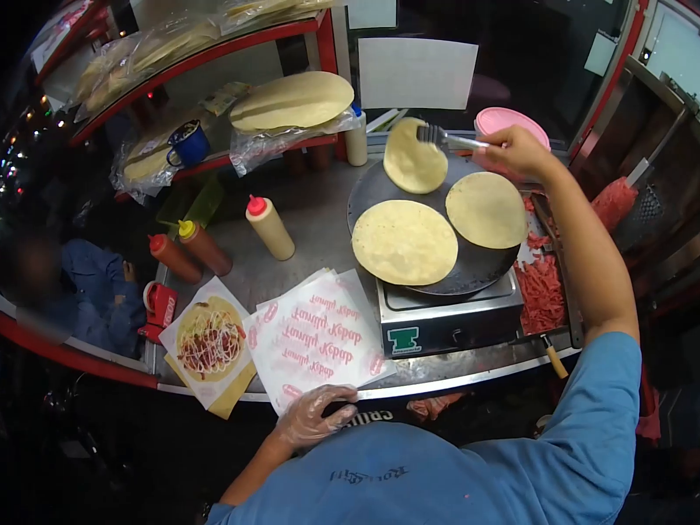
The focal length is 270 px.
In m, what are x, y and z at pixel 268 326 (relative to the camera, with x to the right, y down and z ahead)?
(-0.187, 0.141, 0.578)

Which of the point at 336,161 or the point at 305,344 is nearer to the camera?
the point at 305,344

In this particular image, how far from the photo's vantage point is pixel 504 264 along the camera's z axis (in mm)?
414

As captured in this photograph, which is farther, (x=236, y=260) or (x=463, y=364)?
(x=236, y=260)

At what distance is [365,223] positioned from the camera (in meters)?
0.48

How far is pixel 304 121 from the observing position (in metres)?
0.41

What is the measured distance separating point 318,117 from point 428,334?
0.43 m

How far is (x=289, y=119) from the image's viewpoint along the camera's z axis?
408 millimetres

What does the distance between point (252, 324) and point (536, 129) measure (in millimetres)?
889

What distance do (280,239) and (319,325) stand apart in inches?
8.00

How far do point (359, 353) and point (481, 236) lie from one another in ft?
1.10

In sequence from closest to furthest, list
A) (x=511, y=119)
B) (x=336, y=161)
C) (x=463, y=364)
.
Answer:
(x=463, y=364), (x=511, y=119), (x=336, y=161)

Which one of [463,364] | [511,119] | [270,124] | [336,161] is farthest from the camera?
[336,161]

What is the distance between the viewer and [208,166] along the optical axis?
18.83 inches

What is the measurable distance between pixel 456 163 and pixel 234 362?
664 mm

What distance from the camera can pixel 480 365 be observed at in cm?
48.9

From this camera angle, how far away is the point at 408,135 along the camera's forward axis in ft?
1.55

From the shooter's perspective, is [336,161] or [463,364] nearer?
[463,364]

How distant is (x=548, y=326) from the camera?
44.8cm

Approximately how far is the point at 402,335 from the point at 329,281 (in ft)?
0.73

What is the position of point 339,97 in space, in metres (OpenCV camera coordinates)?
(-0.027, -0.305, 0.433)

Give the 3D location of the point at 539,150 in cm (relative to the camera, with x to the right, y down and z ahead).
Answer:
(27.0, -16.8, 29.6)

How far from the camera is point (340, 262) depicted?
2.064 feet
